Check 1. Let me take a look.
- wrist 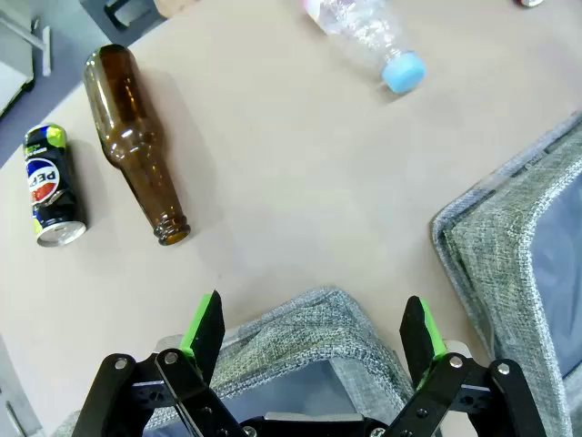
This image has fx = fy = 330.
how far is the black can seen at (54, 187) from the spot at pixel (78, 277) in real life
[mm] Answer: 90 mm
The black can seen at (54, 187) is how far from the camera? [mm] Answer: 242 mm
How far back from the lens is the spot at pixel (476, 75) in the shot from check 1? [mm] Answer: 233 mm
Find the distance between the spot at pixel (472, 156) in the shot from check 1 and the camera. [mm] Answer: 229 mm
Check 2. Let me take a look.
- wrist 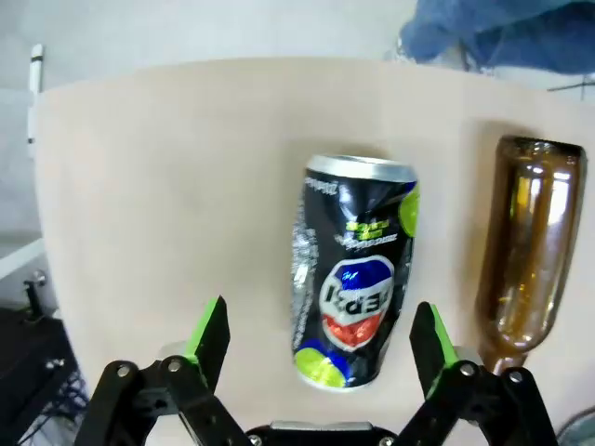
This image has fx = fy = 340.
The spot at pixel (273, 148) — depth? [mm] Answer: 177 mm
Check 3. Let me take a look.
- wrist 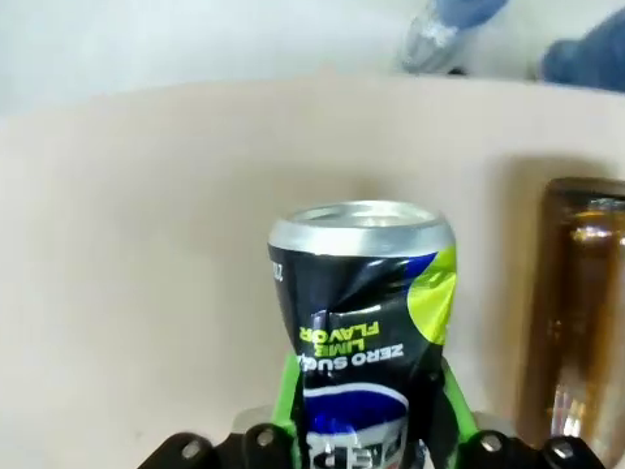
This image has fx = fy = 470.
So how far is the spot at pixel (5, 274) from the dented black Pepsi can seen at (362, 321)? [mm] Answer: 169 mm
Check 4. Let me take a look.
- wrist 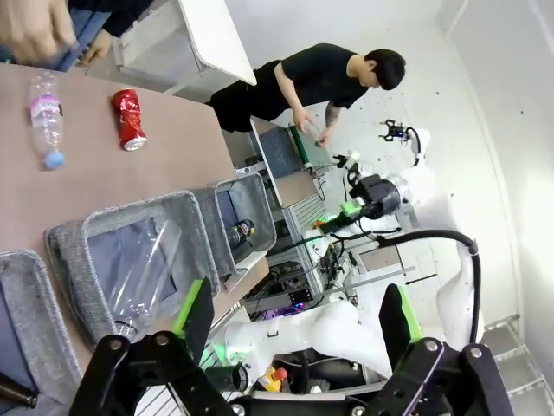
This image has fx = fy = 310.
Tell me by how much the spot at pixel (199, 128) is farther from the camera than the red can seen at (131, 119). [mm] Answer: 326 mm
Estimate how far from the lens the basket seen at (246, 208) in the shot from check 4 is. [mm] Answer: 944 mm
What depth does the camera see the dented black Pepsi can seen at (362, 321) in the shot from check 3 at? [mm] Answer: 117 mm
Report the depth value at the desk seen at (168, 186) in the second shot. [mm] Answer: 186 mm
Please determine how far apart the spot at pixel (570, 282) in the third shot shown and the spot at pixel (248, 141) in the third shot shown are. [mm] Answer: 123 mm
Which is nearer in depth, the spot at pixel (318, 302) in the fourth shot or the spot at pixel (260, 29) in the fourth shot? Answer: the spot at pixel (318, 302) in the fourth shot
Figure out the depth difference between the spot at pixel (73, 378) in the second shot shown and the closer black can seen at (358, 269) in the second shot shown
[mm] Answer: 965 mm
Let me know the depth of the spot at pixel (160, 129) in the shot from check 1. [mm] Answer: 267 mm
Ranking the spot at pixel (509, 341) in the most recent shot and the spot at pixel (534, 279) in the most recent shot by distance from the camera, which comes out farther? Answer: the spot at pixel (509, 341) in the most recent shot
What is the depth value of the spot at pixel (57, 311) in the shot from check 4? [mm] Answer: 283 mm
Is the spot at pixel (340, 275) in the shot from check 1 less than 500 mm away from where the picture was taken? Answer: yes
